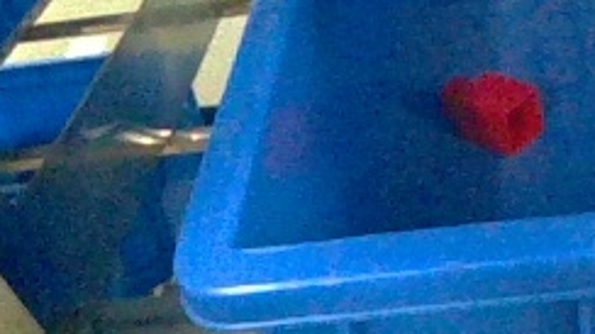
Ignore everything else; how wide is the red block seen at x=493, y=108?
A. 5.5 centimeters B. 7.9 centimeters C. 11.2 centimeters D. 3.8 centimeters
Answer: A. 5.5 centimeters
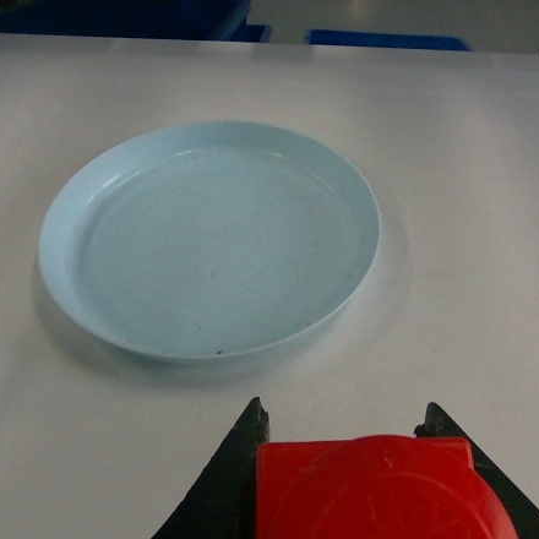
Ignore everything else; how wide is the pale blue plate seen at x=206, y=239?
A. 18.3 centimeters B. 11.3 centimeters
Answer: A. 18.3 centimeters
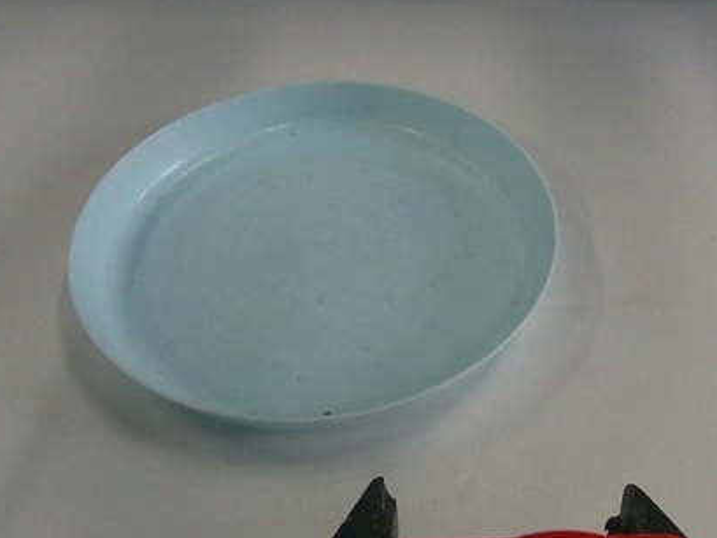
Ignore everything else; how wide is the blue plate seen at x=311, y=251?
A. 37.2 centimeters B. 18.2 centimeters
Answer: B. 18.2 centimeters
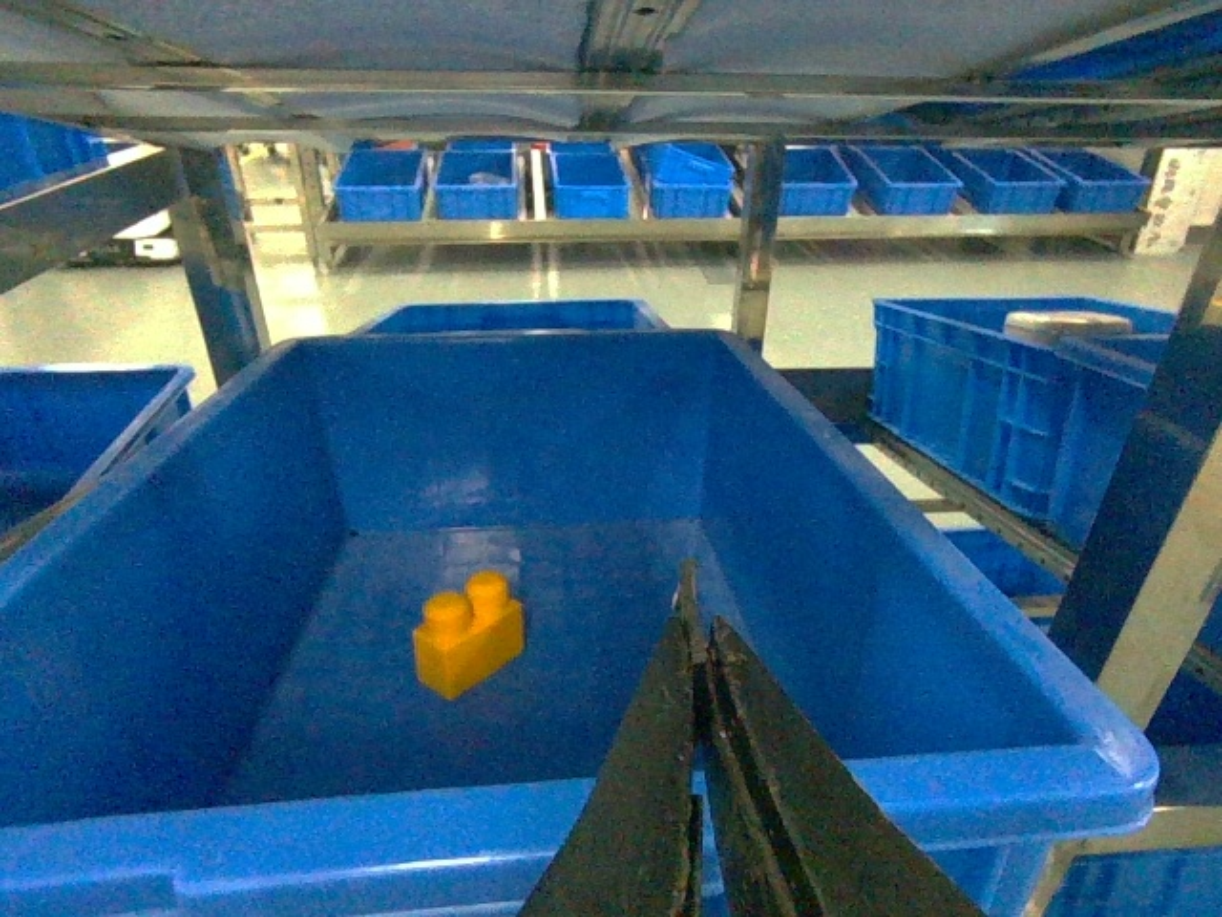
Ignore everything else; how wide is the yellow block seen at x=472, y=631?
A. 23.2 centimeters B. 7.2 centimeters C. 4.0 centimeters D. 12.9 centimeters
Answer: B. 7.2 centimeters
